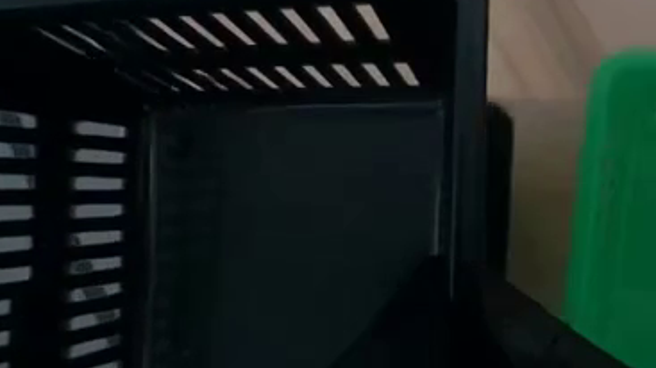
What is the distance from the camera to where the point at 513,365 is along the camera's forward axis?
0.218 feet

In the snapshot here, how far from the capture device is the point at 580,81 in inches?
12.66

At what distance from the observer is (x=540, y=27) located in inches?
12.96

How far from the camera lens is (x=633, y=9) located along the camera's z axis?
307 mm

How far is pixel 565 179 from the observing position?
32.8 centimetres

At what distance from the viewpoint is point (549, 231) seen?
0.333m

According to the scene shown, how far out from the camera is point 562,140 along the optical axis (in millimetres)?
328

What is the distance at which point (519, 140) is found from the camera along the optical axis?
1.110ft

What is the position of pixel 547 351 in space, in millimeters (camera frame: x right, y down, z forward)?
(26, 20, 66)

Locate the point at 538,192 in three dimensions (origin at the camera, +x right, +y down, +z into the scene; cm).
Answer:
(12.7, 0.5, 33.5)

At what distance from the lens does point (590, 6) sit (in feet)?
1.037

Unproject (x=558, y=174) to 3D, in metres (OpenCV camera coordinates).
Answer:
(0.137, -0.006, 0.329)
